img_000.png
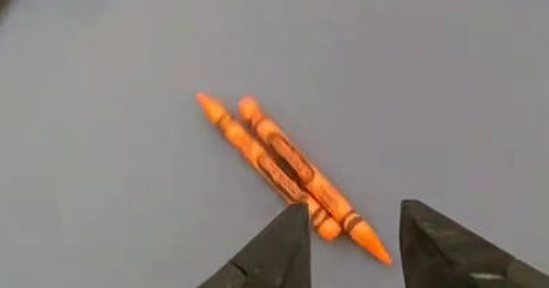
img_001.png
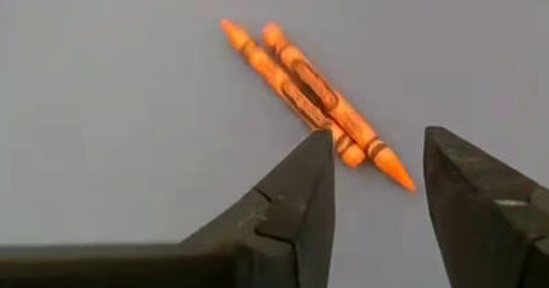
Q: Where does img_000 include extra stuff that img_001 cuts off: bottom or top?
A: Top
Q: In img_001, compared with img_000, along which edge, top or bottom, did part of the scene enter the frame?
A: Bottom
